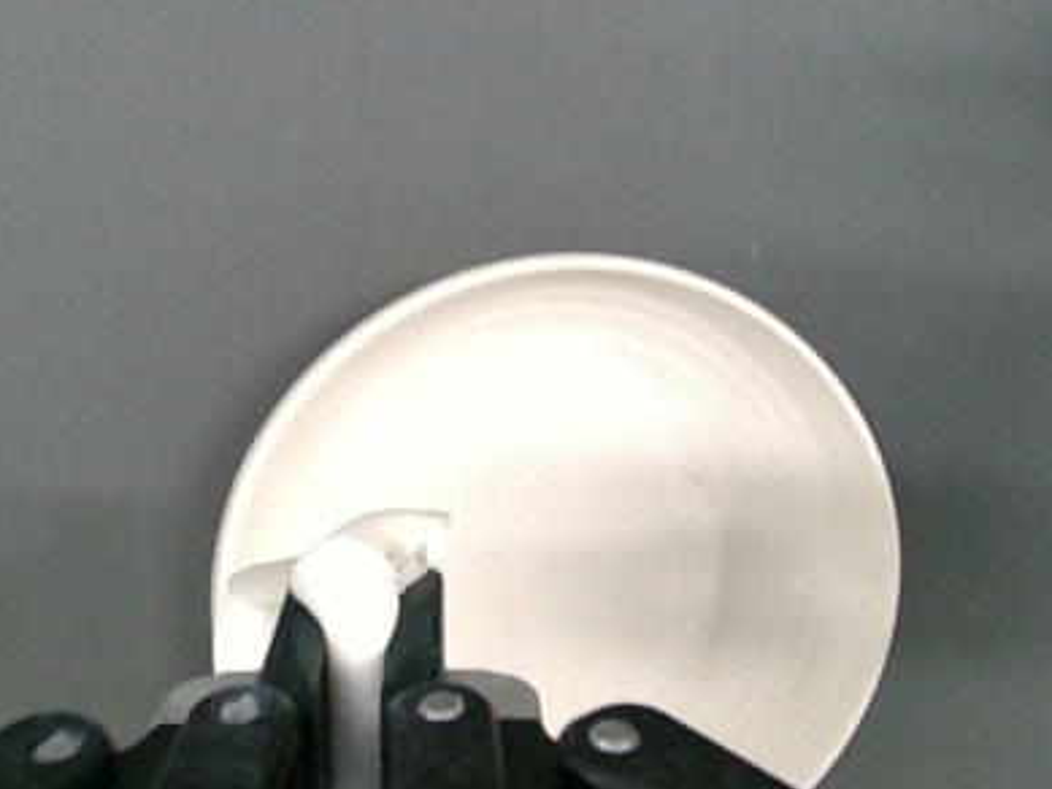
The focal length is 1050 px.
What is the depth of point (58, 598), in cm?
31.2
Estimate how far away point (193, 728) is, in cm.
11.7
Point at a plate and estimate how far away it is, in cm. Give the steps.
Position in the image: (644, 487)
Endpoints: (260, 432), (899, 560)
Apparent size = √((899 − 260)² + (560 − 432)²) = 652 px
True size ≈ 18.6 cm
Distance = focal length × true size / apparent size = 1050 × 18.6 / 652 = 30.0 cm
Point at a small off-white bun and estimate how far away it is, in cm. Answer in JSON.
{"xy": [350, 568], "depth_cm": 14.1}
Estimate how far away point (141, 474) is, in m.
0.310
